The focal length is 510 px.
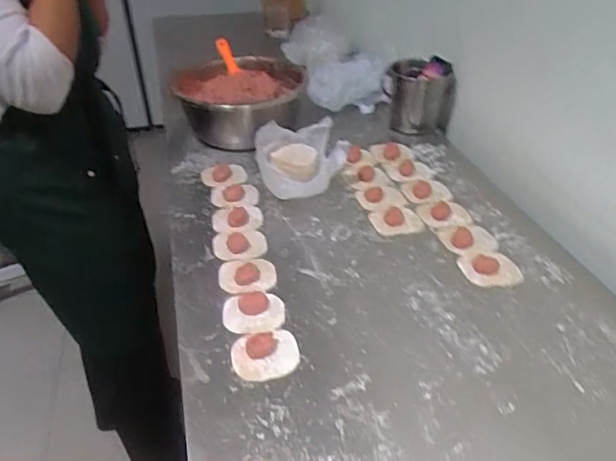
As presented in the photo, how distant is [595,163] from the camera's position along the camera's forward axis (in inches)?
47.59

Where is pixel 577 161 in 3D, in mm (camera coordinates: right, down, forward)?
(644, -165, 1213)

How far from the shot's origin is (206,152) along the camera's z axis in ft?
3.636

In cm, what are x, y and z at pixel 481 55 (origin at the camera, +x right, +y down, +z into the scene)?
(34.2, -34.6, 100.1)

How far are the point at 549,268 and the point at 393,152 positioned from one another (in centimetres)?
38.9

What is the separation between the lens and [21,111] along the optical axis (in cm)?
77.9

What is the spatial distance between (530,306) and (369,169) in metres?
0.401

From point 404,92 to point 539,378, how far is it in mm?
627

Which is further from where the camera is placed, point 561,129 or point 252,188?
point 561,129

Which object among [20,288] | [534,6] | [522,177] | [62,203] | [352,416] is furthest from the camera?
[20,288]

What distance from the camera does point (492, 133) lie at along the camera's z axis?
1.185 metres

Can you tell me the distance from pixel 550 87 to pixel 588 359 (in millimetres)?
698

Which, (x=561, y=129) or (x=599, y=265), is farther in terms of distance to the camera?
(x=599, y=265)

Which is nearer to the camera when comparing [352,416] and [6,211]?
[352,416]

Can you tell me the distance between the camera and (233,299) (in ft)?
2.353

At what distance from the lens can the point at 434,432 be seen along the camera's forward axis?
55.5cm

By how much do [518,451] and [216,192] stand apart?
2.050 ft

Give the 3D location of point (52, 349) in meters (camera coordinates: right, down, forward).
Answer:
(-0.920, 0.431, 1.833)

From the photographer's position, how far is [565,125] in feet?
3.809

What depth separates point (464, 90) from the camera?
1.080m

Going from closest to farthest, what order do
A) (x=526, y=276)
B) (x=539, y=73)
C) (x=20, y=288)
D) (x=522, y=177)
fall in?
(x=526, y=276)
(x=539, y=73)
(x=522, y=177)
(x=20, y=288)

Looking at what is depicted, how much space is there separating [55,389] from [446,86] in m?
1.700

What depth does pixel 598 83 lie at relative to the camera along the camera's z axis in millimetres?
1095
